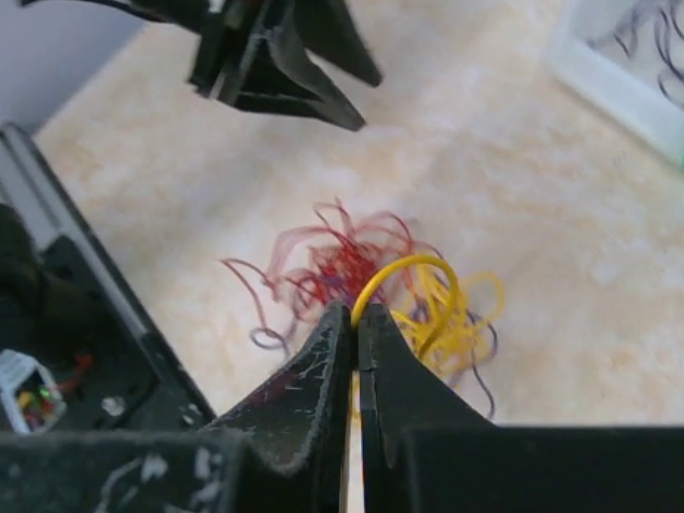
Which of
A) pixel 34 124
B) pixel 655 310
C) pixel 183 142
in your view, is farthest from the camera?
pixel 34 124

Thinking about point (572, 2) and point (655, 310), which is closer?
point (655, 310)

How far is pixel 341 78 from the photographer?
20.97 inches

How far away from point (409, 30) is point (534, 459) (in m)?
0.53

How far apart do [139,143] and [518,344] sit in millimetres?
407

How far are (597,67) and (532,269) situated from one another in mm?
134

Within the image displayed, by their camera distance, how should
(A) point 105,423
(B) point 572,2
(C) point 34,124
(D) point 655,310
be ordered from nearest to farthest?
(D) point 655,310, (B) point 572,2, (A) point 105,423, (C) point 34,124

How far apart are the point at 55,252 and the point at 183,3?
1.188ft

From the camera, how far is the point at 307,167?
0.51 m

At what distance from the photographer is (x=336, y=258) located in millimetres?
462

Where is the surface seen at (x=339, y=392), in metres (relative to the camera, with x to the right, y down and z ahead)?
(0.000, 0.020, 0.093)

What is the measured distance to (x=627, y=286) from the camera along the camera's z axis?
371 mm

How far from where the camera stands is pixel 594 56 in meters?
0.39

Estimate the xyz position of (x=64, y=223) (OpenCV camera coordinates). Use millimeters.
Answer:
(-258, -32, 607)

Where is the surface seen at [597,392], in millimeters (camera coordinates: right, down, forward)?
(145, 77, 356)

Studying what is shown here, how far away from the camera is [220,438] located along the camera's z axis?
3.4 cm

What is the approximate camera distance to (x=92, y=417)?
0.48m

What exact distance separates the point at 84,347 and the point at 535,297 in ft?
1.13

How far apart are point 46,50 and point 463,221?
0.52m

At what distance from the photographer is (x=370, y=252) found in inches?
17.92

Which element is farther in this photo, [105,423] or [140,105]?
[140,105]

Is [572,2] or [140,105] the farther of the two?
[140,105]

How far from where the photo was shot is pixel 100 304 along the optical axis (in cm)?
53.2
